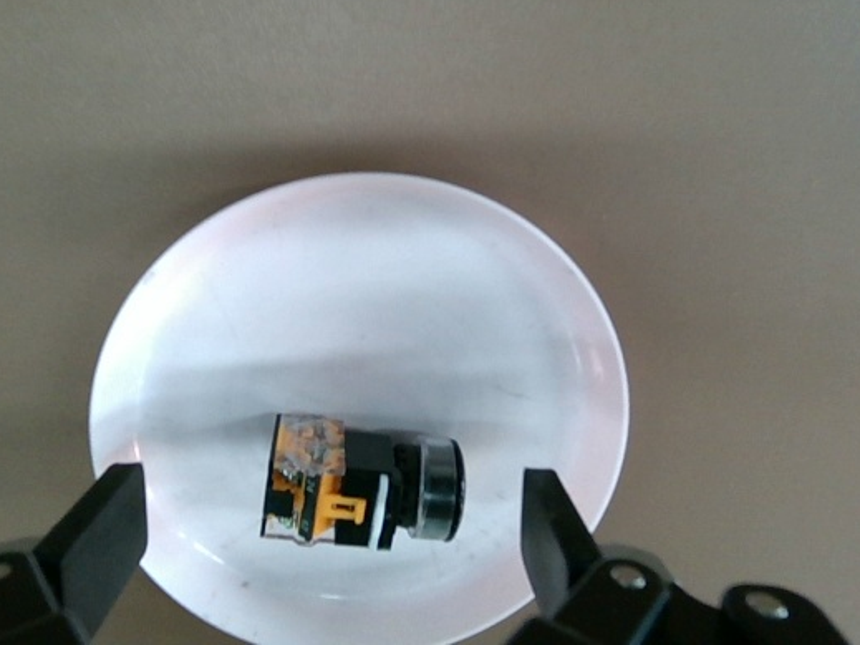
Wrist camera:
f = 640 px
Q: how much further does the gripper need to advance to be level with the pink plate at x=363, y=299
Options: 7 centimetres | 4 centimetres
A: 7 centimetres
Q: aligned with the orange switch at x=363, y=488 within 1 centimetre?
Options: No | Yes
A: No
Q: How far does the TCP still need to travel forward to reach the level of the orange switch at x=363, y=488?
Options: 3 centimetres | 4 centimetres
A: 4 centimetres
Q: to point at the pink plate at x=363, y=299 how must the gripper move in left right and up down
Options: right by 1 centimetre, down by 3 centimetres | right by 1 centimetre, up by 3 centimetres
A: right by 1 centimetre, up by 3 centimetres
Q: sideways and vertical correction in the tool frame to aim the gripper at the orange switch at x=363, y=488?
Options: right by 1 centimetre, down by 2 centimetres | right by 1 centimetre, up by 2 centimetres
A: right by 1 centimetre, down by 2 centimetres
